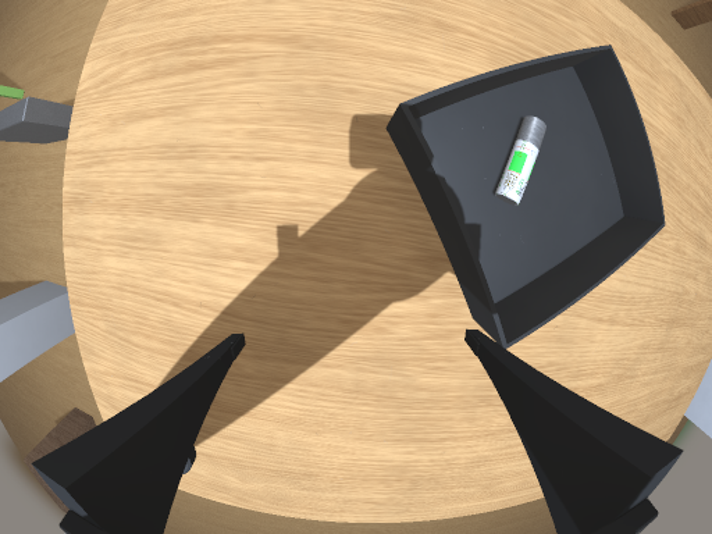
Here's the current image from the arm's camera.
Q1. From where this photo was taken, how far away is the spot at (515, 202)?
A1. 17.1 cm

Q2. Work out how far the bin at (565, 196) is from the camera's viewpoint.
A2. 18.7 cm

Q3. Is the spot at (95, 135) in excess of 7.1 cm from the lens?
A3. yes

